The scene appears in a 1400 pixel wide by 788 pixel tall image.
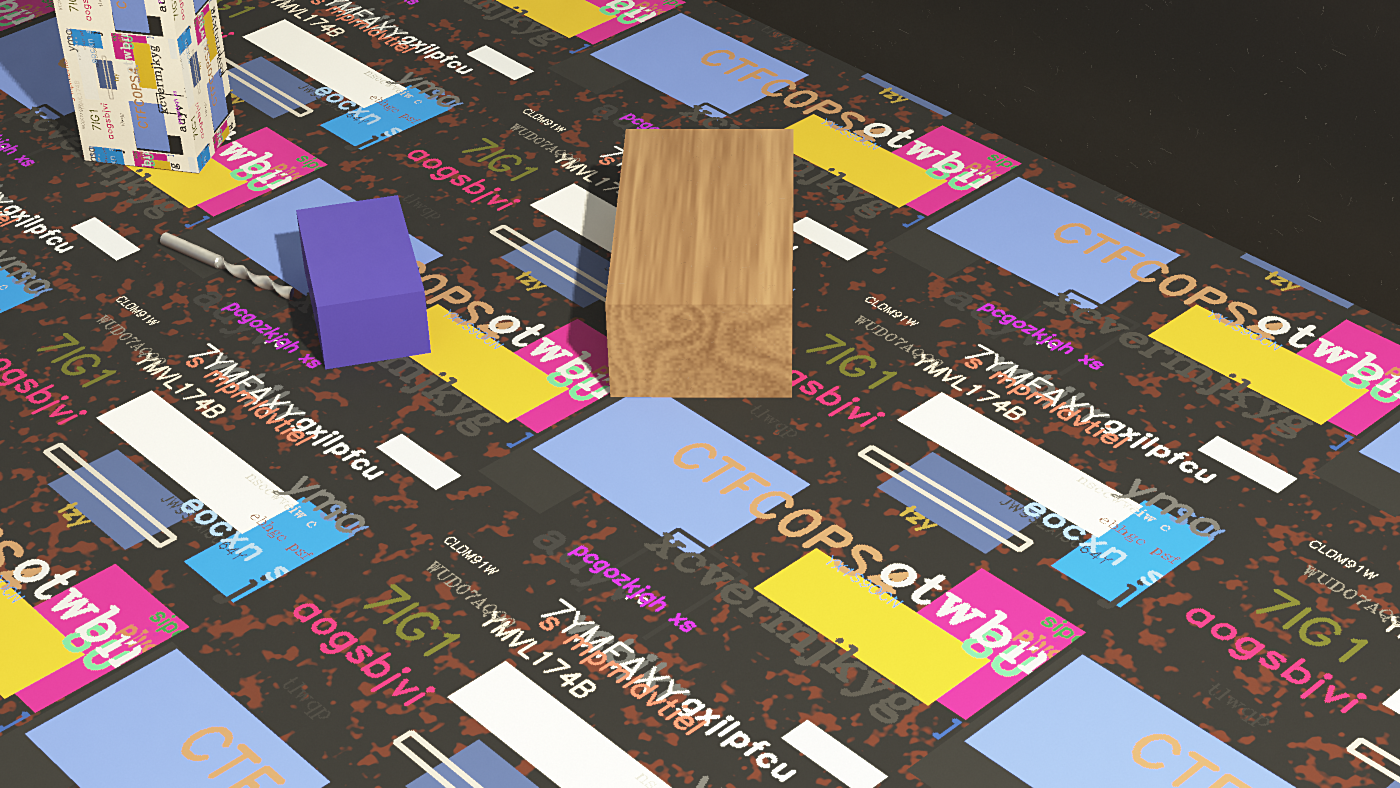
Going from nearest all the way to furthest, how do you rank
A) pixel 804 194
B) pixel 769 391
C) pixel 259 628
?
pixel 259 628 < pixel 769 391 < pixel 804 194

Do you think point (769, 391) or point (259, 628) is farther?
point (769, 391)

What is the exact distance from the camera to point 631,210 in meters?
0.841

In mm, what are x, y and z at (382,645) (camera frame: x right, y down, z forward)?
(-93, 73, 722)

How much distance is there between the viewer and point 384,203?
0.871 metres

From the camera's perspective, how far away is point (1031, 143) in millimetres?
1028

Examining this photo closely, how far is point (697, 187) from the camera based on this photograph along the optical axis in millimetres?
852

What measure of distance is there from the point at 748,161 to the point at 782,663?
22.1 cm

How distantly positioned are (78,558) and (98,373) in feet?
0.321

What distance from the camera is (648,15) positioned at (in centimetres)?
103.4

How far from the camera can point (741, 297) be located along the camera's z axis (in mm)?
797

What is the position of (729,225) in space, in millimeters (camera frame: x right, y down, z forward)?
(10, -57, 832)

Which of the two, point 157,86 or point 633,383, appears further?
point 157,86

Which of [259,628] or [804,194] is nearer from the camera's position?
[259,628]

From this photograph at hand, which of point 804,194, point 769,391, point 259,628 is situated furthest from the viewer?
point 804,194

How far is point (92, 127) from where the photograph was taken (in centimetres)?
93.7

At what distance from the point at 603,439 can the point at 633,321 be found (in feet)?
0.129

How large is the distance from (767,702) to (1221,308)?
0.250 m

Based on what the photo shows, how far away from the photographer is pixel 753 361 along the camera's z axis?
2.648 feet

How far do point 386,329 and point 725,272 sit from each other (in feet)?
0.385

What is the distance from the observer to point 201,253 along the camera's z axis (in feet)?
2.907

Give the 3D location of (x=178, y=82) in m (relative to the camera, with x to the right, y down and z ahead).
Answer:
(-0.193, -0.115, 0.915)

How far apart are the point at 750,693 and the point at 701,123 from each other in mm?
322
